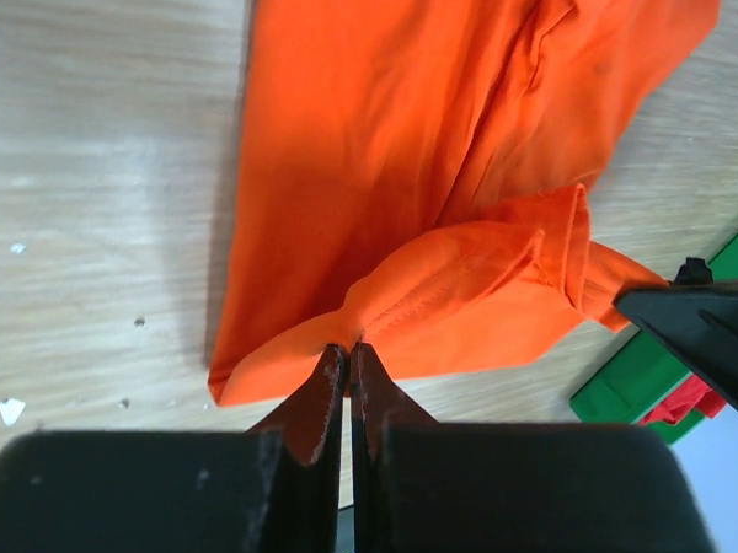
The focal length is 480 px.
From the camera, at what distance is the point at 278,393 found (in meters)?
0.218

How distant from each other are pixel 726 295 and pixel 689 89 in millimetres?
137

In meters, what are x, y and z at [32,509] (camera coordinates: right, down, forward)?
(-0.021, 0.015, 0.029)

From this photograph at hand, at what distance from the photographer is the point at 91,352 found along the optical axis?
0.213 meters

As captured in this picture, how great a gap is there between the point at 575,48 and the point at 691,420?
1.992 ft

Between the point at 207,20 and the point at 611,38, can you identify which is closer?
the point at 207,20

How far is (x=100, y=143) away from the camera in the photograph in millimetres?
163

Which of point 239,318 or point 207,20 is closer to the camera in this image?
point 207,20

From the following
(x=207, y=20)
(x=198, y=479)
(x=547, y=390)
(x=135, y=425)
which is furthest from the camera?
(x=547, y=390)

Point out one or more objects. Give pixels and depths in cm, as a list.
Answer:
- fabric (397, 173): 21.9 cm

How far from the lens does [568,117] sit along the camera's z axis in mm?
247

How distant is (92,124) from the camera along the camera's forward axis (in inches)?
6.24

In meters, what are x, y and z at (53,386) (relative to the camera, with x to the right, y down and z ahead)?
(-0.144, 0.050, 0.215)

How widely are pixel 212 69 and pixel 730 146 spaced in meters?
0.363

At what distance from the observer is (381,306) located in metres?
0.167

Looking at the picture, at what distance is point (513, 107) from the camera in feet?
0.728

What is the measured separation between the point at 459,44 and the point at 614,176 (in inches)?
6.49

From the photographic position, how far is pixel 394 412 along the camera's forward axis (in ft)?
0.286
